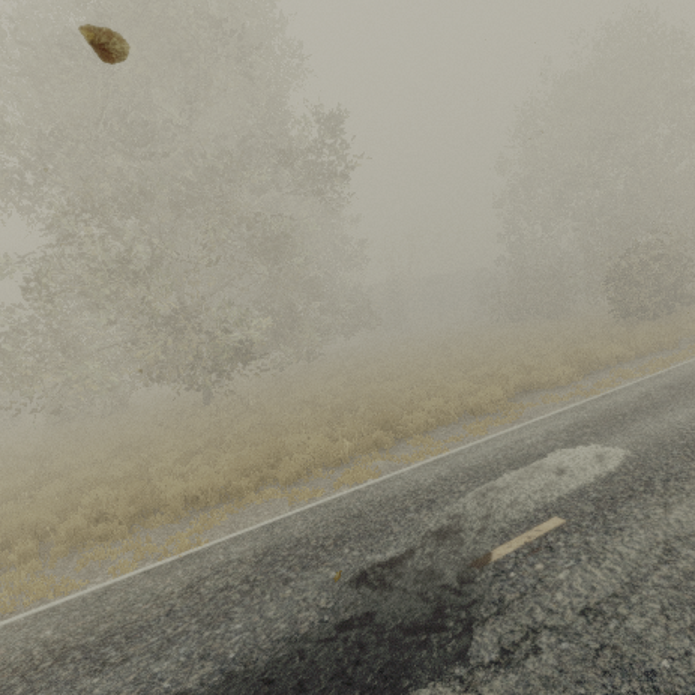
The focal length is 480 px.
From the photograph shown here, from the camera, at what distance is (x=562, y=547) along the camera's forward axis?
5.42 m

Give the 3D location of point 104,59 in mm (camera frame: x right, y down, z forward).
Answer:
(-406, -485, 827)

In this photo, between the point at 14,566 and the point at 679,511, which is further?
the point at 14,566

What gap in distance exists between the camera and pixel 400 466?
9925 mm

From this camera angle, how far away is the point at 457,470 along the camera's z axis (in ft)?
28.0

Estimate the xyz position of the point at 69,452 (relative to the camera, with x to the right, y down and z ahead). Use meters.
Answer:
(-9.02, 3.44, 16.30)

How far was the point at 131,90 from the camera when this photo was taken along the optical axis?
17433 millimetres

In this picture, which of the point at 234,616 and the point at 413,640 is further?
the point at 234,616

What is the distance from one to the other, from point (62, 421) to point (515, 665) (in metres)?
24.3

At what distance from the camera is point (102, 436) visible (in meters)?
18.3

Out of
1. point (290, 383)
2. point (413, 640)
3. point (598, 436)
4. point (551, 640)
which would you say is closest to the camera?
point (551, 640)

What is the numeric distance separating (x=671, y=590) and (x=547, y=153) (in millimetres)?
31998

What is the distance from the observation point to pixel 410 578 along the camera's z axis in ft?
17.8

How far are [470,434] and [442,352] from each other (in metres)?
14.4

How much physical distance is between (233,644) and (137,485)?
5.93 m

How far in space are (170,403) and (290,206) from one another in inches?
559

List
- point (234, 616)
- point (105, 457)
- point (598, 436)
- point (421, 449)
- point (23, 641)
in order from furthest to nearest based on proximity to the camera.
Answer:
point (105, 457)
point (421, 449)
point (598, 436)
point (23, 641)
point (234, 616)

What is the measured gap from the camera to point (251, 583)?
609 centimetres

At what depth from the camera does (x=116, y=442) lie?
16858 millimetres

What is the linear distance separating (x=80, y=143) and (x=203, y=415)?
34.1 ft

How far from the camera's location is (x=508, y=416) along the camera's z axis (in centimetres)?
1193

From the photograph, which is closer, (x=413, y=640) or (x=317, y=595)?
(x=413, y=640)

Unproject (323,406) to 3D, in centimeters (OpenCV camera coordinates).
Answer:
(-78, 204, 1685)
